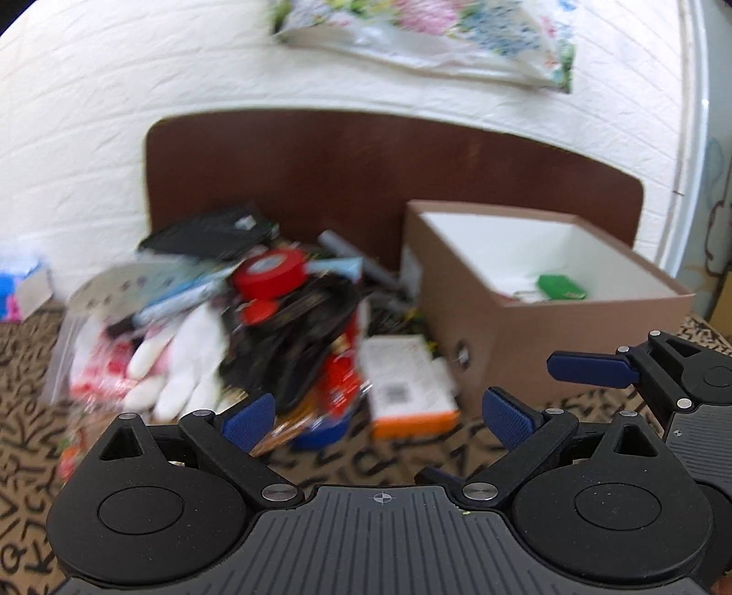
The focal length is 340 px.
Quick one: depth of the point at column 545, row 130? around 458 mm
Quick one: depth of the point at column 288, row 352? around 244 mm
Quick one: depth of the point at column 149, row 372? around 238 mm
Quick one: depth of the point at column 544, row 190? around 470 mm
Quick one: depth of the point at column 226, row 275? around 273 mm
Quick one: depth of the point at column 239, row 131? around 362 mm
